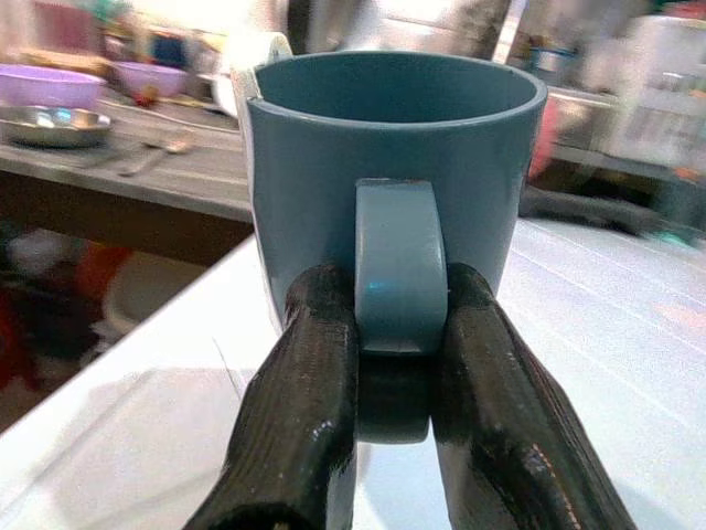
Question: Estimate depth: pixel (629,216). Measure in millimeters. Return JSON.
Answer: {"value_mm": 567}

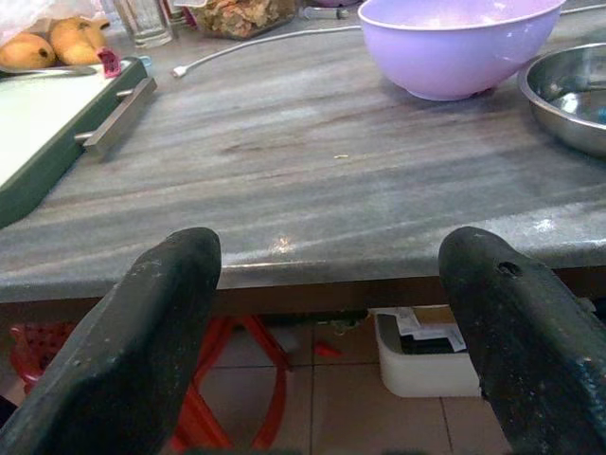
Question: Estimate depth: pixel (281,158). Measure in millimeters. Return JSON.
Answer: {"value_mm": 263}

